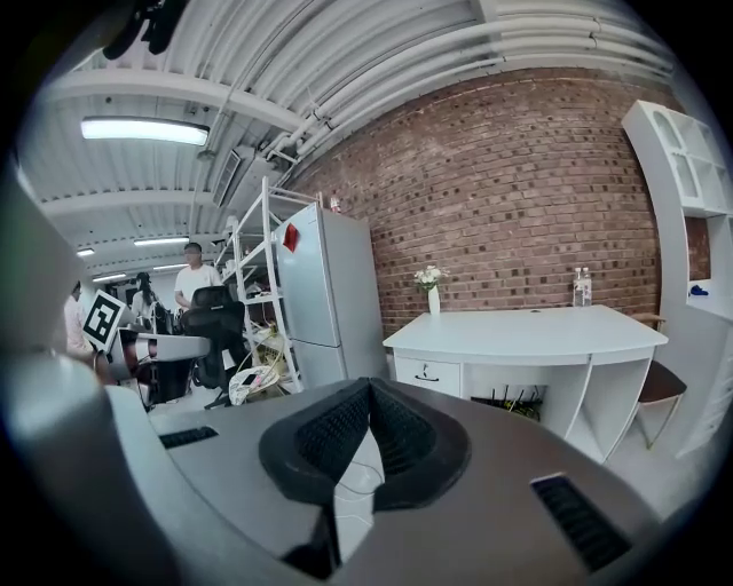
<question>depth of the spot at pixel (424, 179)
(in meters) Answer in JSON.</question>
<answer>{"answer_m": 1.111}</answer>
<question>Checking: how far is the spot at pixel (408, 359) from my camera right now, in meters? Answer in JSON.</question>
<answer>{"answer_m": 0.781}</answer>
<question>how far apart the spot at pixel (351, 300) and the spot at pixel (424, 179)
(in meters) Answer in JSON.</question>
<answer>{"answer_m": 1.024}</answer>
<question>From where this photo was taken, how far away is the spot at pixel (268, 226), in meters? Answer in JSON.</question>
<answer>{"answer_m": 1.167}</answer>
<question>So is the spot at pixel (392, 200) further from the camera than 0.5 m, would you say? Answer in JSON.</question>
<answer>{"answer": true}</answer>
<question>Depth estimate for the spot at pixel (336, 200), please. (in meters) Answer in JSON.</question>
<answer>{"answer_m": 1.149}</answer>
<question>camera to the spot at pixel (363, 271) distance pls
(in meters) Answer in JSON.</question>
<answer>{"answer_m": 1.251}</answer>
